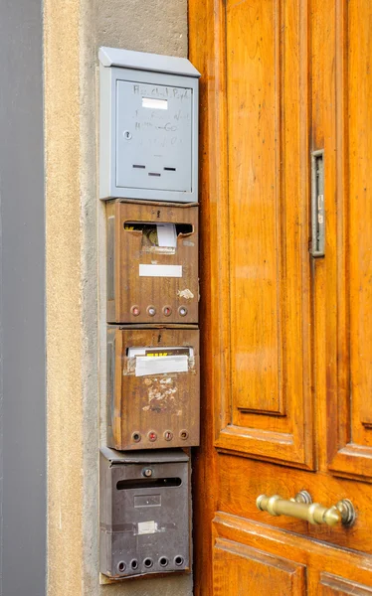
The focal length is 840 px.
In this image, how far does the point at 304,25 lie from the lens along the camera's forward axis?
196 cm

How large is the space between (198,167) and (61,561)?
1.21 meters

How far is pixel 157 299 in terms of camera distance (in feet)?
7.39

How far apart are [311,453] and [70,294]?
2.74 ft

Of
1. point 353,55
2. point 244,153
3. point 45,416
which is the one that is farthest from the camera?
point 45,416

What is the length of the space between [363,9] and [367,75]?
144 millimetres

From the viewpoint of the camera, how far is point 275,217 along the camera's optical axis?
206cm

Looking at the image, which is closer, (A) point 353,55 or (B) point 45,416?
(A) point 353,55

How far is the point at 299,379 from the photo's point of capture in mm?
1968

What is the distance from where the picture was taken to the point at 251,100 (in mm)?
2148

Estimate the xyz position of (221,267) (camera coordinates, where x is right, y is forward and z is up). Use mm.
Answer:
(95, 2254, 82)

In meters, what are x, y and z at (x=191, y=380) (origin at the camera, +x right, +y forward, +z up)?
(0.01, 2.28, -0.23)

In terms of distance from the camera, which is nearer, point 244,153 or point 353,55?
point 353,55

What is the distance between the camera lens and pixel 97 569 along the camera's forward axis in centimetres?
224

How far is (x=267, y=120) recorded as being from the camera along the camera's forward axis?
2088 mm

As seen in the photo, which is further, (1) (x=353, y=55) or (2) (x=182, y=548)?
(2) (x=182, y=548)

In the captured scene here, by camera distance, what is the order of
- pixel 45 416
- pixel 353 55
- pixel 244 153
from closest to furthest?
pixel 353 55 < pixel 244 153 < pixel 45 416

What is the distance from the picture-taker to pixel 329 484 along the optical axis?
6.18 feet

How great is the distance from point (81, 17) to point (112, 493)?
128 centimetres

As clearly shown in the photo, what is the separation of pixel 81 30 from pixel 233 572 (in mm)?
1501

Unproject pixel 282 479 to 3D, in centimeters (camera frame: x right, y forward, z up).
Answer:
(24, 203, -44)

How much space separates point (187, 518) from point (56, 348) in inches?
25.1

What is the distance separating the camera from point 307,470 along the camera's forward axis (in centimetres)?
194
